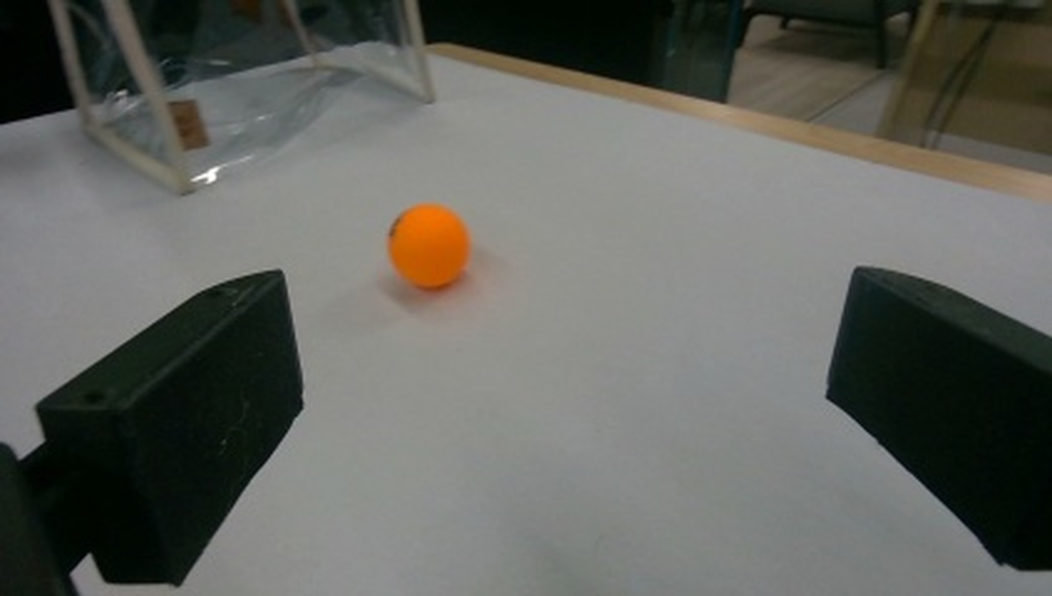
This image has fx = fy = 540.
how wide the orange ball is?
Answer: Approximately 3.8 centimeters
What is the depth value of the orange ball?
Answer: Approximately 25.1 centimeters
